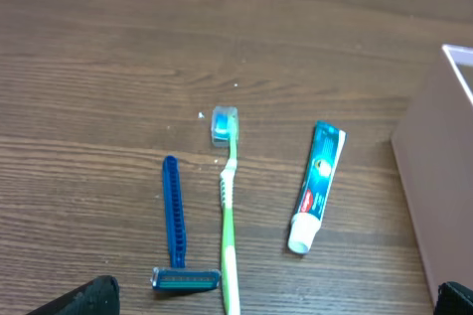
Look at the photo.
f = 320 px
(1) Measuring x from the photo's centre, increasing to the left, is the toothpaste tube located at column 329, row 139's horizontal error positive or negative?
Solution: negative
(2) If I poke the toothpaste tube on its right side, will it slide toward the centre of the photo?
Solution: yes
